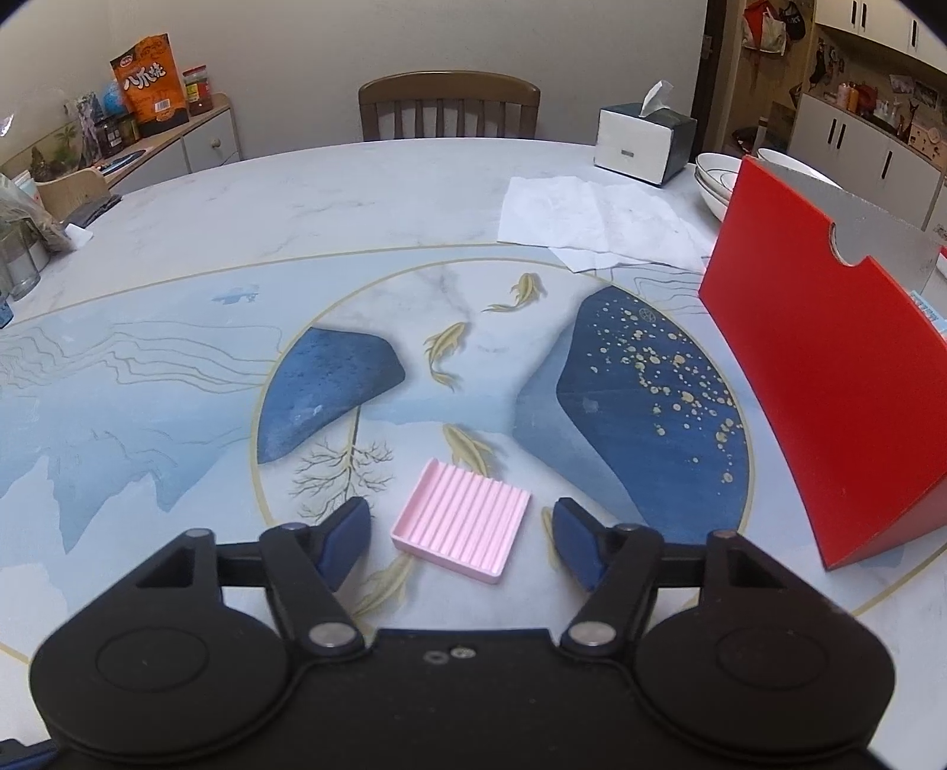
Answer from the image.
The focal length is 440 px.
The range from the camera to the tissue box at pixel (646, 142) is 0.384 meters.
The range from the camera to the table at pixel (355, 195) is 0.369 meters.
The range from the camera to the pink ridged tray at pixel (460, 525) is 0.159 meters.
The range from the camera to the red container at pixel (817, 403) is 0.158 meters.
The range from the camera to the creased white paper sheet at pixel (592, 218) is 0.331 meters.
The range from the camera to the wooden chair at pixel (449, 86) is 0.884 meters.
